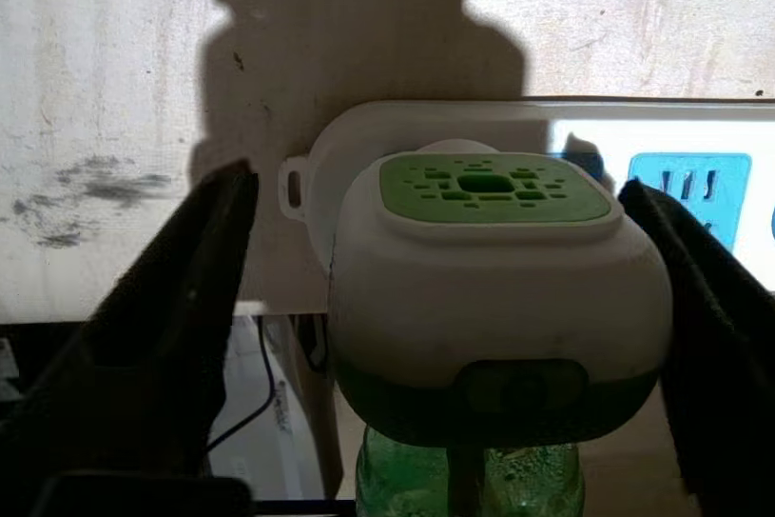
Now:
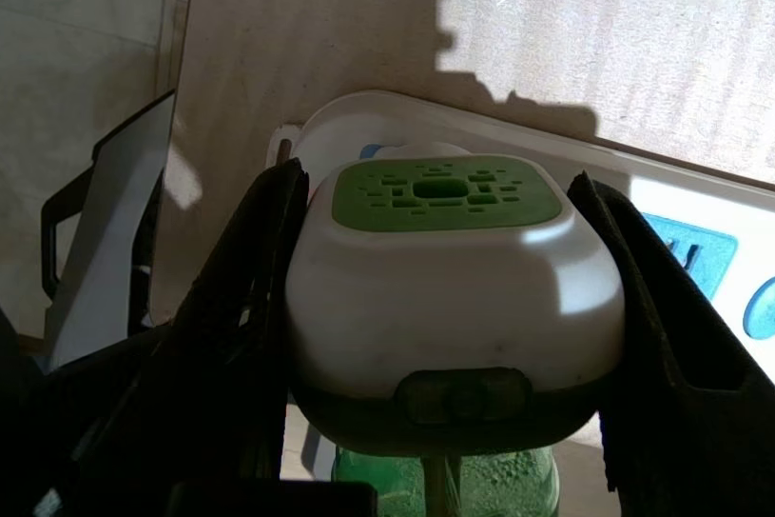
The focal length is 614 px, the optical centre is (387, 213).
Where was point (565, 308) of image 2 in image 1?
moved
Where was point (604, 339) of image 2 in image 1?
on the gripper
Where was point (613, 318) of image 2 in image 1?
on the gripper
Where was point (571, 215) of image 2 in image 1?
on the gripper
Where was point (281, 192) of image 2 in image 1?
on the gripper
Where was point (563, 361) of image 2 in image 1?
on the gripper
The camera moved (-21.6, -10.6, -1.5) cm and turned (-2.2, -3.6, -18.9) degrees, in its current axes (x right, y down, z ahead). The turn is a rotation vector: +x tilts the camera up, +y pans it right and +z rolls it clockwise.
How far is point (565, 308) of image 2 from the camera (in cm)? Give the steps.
Same point in image 1: it moved, so can't triangulate
Depth by eye ~ 7.9 cm
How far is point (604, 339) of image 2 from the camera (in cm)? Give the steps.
Same point in image 1: it moves with the camera, so can't triangulate
Depth by eye ~ 8.1 cm
